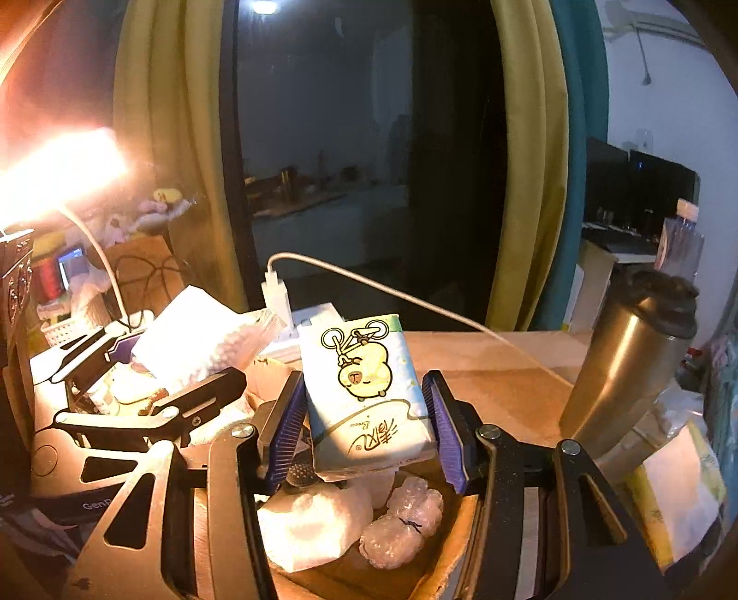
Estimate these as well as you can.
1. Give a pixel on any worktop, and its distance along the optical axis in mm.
498,369, 300 mm
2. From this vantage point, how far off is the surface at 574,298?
The camera is separated from the surface at 574,298 by 818 mm.
